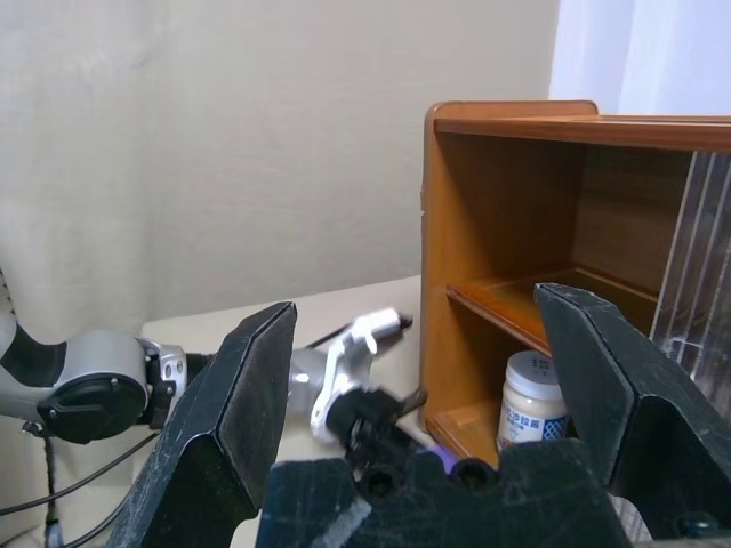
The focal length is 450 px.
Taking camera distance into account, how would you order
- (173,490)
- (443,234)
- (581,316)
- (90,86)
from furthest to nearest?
1. (90,86)
2. (443,234)
3. (581,316)
4. (173,490)

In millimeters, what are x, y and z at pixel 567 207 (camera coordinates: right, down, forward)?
(222, -74, 473)

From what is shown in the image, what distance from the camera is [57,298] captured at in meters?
0.699

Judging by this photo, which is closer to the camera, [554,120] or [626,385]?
[626,385]

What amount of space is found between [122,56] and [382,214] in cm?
48.9

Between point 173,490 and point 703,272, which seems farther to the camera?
point 703,272

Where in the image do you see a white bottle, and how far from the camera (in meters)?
(532, 401), 0.375 meters

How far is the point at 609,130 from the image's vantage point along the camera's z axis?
0.247 meters

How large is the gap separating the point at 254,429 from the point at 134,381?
0.937 ft

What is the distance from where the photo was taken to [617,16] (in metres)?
0.759

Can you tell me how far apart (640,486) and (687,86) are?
0.832 metres

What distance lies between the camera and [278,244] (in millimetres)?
806

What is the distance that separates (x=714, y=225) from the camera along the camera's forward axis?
0.211 meters

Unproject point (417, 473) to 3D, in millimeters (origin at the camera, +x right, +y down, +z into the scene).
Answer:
(8, 28, 62)

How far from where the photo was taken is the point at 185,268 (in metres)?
0.762

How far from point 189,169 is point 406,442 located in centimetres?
56.0

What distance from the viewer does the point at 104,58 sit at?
62.0 centimetres

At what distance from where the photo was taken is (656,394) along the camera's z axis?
0.065 m
